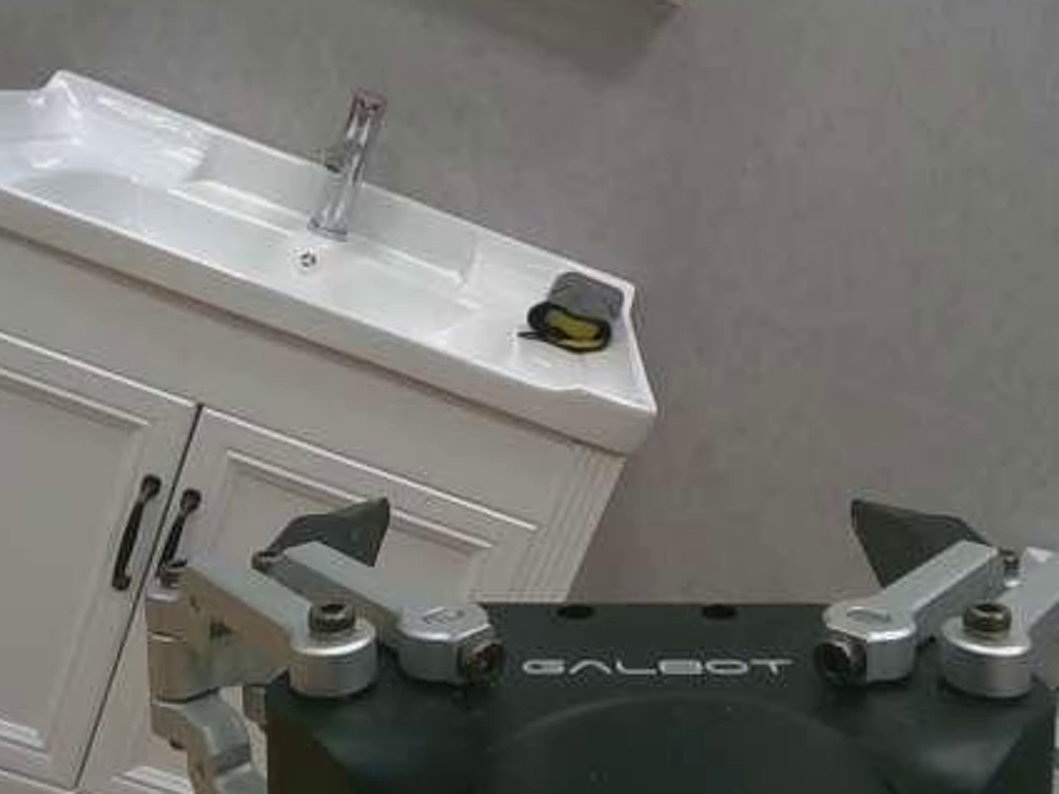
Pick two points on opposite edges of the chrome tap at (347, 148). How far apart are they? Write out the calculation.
True size ≈ 18.2 cm
Edges: (322, 233), (364, 94)
Apparent size = √((364 − 322)² + (233 − 94)²) = 145 px
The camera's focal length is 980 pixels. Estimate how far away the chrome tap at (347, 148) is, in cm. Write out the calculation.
Distance = focal length × true size ÷ apparent size = 980 × 18.2 ÷ 145 = 123.0 cm
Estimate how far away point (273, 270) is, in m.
1.128
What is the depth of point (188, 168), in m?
1.218
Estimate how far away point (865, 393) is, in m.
1.333
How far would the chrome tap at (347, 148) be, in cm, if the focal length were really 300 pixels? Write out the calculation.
Distance = focal length × true size ÷ apparent size = 300 × 18.2 ÷ 145 = 37.7 cm
